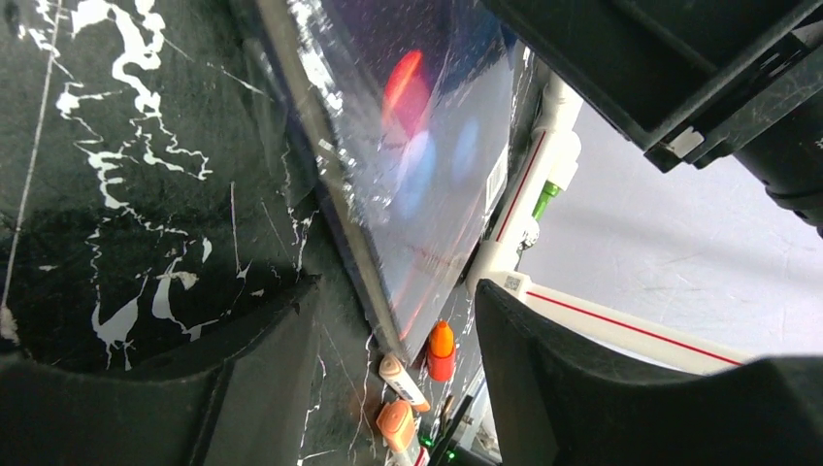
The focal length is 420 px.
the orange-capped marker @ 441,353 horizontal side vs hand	right
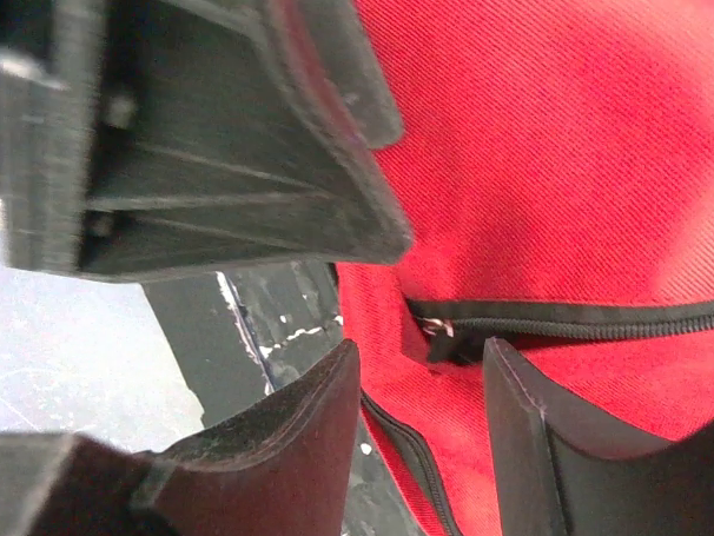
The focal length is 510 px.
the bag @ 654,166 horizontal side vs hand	right
